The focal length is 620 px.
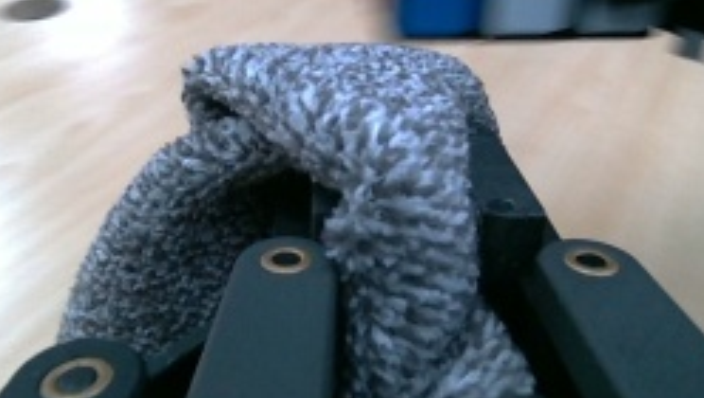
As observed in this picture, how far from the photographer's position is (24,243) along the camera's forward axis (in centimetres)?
26.8

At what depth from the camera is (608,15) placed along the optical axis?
127 millimetres

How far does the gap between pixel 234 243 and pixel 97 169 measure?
22.0cm

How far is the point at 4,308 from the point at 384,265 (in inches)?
8.73

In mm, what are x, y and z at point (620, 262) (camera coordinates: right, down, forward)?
(32, 8, 76)

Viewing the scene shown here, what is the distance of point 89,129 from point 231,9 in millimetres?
176

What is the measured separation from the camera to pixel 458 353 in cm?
7.3

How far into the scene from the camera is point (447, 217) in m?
0.073

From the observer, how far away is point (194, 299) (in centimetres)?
12.2

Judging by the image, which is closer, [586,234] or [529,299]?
[529,299]

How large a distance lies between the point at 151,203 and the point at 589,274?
0.073m

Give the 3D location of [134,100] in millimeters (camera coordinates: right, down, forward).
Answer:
(-130, -59, 361)

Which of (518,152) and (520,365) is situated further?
(518,152)

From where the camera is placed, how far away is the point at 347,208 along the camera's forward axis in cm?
7.9

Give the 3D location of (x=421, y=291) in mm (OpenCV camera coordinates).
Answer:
(8, 10, 72)

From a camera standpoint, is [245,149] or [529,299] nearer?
[529,299]

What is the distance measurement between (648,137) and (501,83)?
9.3cm

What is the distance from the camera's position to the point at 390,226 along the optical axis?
0.242 ft

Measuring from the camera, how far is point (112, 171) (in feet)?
1.013

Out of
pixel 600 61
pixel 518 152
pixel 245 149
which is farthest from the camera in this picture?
pixel 600 61

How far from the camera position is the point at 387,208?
2.92 inches

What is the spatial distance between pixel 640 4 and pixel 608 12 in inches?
0.48

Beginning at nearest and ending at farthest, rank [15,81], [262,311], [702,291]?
[262,311], [702,291], [15,81]
